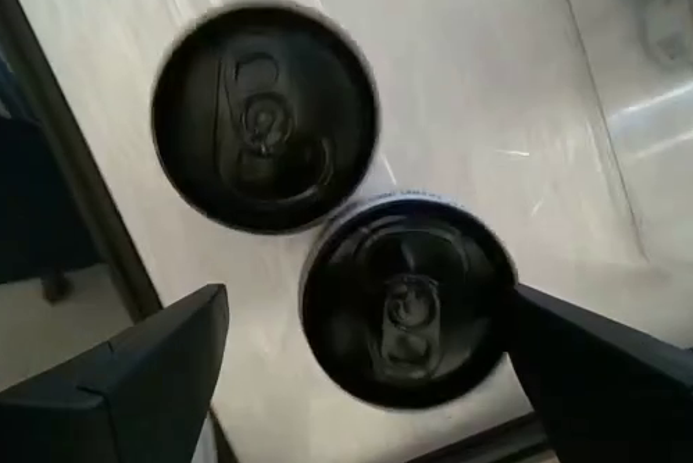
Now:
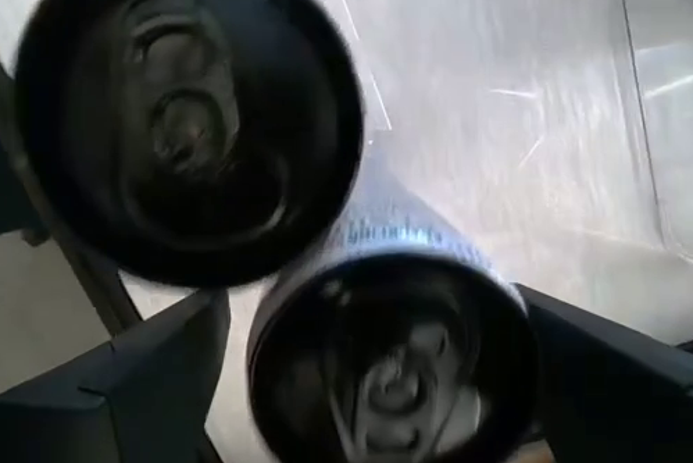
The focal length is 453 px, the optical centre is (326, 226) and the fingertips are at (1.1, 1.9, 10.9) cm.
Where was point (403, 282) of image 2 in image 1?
[412, 223]
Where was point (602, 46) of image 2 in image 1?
[572, 96]
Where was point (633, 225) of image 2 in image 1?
[618, 248]
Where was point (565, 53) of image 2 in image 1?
[544, 105]
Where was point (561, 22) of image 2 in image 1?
[538, 81]
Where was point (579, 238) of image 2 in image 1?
[572, 264]
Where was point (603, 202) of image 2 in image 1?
[589, 229]
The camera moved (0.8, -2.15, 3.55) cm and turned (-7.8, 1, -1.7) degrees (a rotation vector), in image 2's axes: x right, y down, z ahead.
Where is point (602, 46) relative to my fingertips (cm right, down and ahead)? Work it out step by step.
Match in image 1: (572, 96)
Lens distortion: small
Corrected for the turn = (572, 96) rotated by (7.8, -1, 1.7) degrees = (578, 35)
Disparity in x = 578 - 602 = -24 px
Pixels from centre = 578 - 326 = 252 px
Depth = (focal length × move right - pixels from centre × move ahead) / disparity = (453 × 0.8 - 252 × 3.55) / (-24) = (362.4 - 894.6) / (-24) = -532.2 / (-24) = 22.2 cm
Right of the camera ≈ 13.7 cm
Down from the camera ≈ -8.9 cm
Offset = (right, down, depth) - fingertips = (13.7, -8.9, 22.2) - (1.1, 1.9, 10.9) = (12.6, -10.8, 11.3) cm
Is that point where the fingertips would close? no
